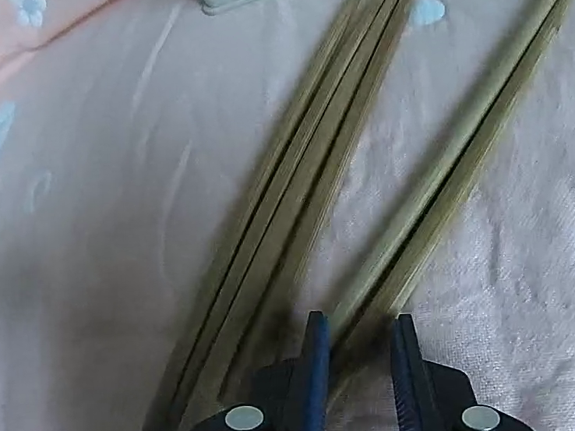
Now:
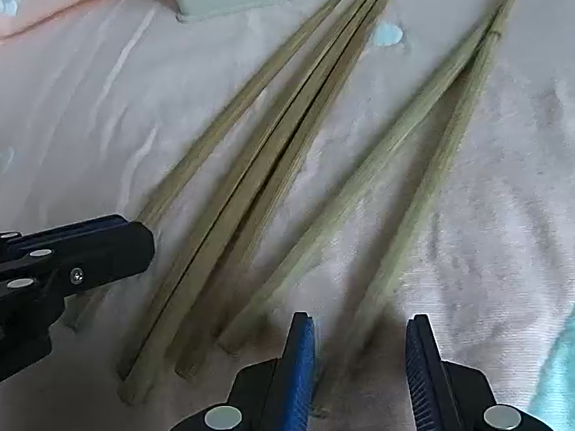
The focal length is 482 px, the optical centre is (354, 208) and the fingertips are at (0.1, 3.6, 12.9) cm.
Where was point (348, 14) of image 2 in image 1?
out of view
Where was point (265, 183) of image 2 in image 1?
[307, 199]
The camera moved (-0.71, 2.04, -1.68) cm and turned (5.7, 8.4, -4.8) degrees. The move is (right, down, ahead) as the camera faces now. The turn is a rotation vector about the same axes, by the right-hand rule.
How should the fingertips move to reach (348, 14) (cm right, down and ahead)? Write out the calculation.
Match in image 1: out of view, so can't triangulate
Depth by eye ≈ 23.9 cm
Right of the camera ≈ -0.3 cm
Down from the camera ≈ -10.2 cm
Offset = (right, down, depth) - fingertips = (-0.3, -10.2, 23.9) - (0.1, 3.6, 12.9) = (-0.4, -13.8, 11.0) cm
Between the fingers? no
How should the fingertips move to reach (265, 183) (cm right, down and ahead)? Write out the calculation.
Match in image 1: (307, 199)
Lens distortion: small
Corrected for the turn = (307, 199) rotated by (-5.7, -8.4, 4.8) degrees = (233, 240)
Disparity in y = 240 - 183 = 57 px
Pixels from centre = 240 - 208 = 32 px
Depth = (focal length × move down - pixels from centre × move ahead) / disparity = (482 × 2.04 - 32 × (-1.68)) / 57 = (983.28 - (-53.76)) / 57 = 1037.04 / 57 = 18.2 cm
Right of the camera = (x - centre x) × depth / focal length = (265 - 354) × 18.2 / 482 = -3.4 cm
Down from the camera = (y - centre y) × depth / focal length = (183 - 208) × 18.2 / 482 = -0.9 cm
Offset = (right, down, depth) - fingertips = (-3.4, -0.9, 18.2) - (0.1, 3.6, 12.9) = (-3.5, -4.5, 5.3) cm
Between the fingers? no
